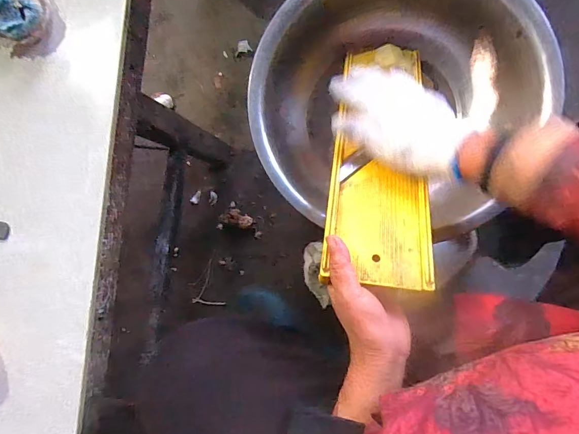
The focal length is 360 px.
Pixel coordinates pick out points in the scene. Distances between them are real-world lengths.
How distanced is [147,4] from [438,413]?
1.638 feet

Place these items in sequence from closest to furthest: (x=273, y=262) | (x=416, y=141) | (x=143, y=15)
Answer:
(x=416, y=141) → (x=143, y=15) → (x=273, y=262)

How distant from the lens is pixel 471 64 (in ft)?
1.60

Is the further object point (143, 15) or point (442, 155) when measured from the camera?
point (143, 15)

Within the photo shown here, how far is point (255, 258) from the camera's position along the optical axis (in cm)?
79.2

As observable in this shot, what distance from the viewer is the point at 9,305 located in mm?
390

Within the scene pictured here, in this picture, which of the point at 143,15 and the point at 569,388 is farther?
the point at 143,15

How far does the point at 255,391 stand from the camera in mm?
763

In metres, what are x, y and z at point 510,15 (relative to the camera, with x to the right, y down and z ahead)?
(0.249, -0.229, 0.411)

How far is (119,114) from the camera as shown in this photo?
0.39m

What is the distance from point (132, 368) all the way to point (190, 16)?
2.363 feet

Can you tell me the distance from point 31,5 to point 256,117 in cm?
26.1

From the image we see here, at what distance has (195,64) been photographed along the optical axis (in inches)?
31.15

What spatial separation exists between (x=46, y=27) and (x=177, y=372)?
55.7cm

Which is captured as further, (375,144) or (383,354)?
(375,144)

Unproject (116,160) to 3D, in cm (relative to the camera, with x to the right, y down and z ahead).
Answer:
(-19.3, -6.4, 38.7)

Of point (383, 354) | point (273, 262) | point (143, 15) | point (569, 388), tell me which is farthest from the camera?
point (273, 262)

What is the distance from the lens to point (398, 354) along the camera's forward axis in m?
0.33

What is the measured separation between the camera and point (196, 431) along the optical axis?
661 millimetres

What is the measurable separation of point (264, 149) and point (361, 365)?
0.844 feet

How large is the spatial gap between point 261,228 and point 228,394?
34.0cm

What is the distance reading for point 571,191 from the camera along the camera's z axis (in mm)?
290

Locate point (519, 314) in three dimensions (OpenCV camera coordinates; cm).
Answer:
(20.9, 8.8, 34.4)
